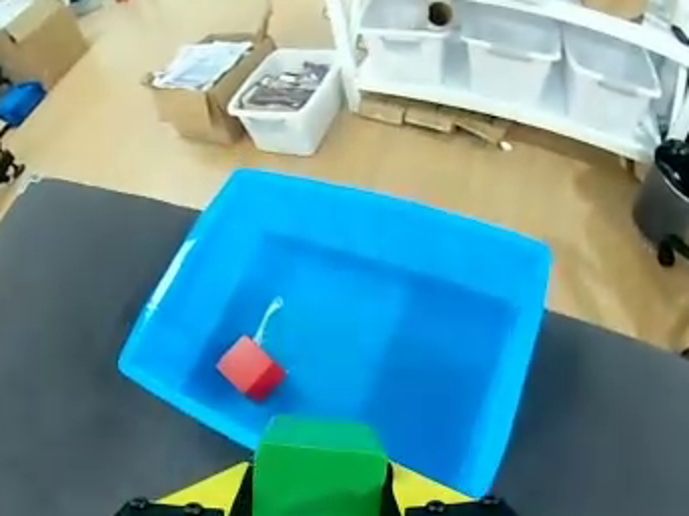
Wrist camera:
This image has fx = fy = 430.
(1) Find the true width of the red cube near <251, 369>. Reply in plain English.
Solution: About 40 mm across.
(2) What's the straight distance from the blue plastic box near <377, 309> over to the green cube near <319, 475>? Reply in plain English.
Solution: I'd say 206 mm.
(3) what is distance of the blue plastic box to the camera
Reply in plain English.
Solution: Estimated at 300 mm.
